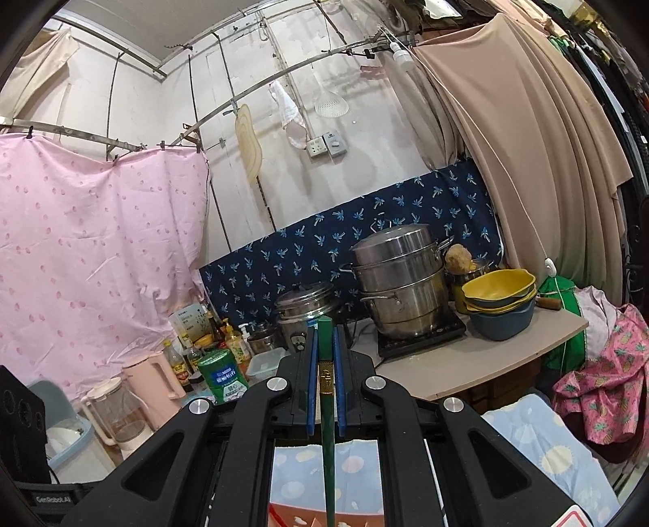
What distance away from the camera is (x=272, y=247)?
3.704 feet

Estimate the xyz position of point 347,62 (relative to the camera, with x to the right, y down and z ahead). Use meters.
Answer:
(0.117, -1.160, 1.023)

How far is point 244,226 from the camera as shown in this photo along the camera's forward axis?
1.257 m

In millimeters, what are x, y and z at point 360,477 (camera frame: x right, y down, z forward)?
(63, 374, 341)

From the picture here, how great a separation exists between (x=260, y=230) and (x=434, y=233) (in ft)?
2.739

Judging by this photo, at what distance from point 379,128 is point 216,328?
124.2cm

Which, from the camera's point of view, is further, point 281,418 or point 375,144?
point 375,144

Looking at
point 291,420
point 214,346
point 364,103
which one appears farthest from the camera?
point 364,103

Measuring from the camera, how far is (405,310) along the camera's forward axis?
2.280 feet

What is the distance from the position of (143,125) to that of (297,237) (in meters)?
1.261

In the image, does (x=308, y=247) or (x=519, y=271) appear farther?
(x=308, y=247)

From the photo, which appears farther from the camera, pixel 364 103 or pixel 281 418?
pixel 364 103

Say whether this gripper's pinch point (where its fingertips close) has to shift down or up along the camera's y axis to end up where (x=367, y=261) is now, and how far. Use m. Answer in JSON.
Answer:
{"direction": "up", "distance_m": 0.068}

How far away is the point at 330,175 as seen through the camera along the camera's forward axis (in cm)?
114.6

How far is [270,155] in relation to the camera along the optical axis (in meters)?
1.180

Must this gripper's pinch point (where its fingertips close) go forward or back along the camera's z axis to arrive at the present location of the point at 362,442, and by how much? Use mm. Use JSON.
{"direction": "forward", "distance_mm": 320}

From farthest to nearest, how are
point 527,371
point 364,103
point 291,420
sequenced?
point 364,103 → point 527,371 → point 291,420

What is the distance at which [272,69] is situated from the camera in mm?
1085

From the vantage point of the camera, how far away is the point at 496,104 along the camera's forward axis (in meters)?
0.678

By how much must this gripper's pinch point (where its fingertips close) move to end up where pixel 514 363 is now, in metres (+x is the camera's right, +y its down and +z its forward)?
(0.451, 0.181, 0.319)

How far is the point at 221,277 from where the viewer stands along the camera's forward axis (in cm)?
121.6

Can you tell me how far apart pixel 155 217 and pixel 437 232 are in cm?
126.4

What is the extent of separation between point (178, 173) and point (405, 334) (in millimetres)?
1266

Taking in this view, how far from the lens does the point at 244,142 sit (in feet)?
3.234

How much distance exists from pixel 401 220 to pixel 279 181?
2.055 feet

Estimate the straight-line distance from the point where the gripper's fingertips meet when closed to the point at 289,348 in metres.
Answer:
0.821

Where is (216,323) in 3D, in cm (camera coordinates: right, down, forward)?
(-52.2, 24.4, 110.1)
